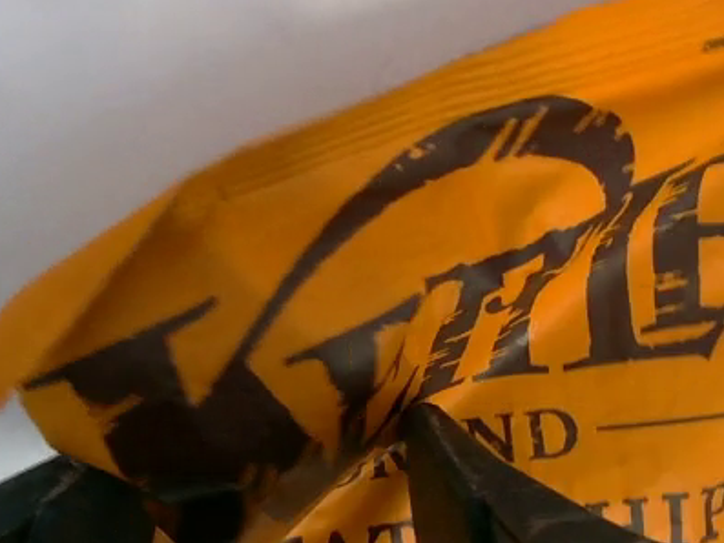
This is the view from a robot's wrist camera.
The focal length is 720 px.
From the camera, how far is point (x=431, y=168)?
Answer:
About 5.2 in.
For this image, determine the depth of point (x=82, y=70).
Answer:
Estimated at 4.7 in.
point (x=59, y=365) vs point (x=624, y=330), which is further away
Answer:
Probably point (x=624, y=330).
